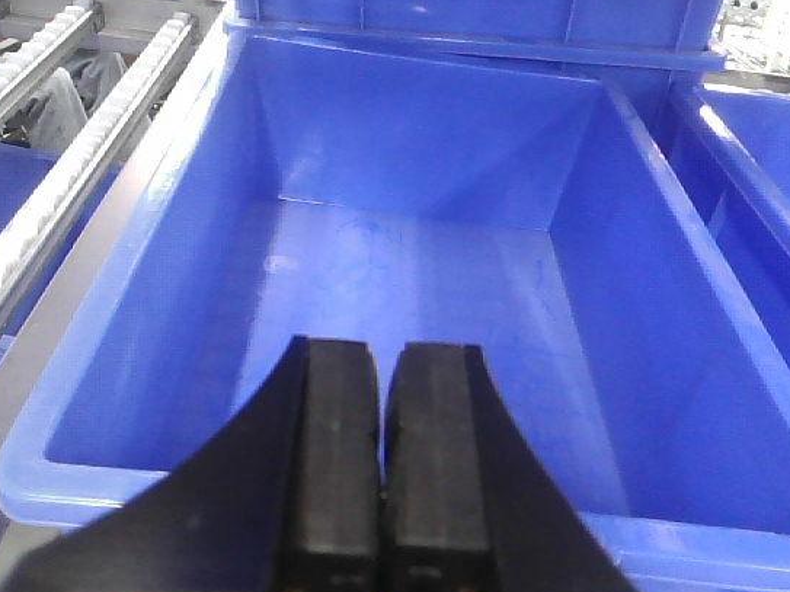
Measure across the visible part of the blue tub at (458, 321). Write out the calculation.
Physical size ~ 34.6 cm
Edges: (101, 272), (784, 367)
Size in pixels = sqrt((784 - 101)**2 + (367 - 272)**2) = 690 px
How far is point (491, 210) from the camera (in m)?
0.718
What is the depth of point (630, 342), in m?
0.509
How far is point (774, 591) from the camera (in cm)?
27.6
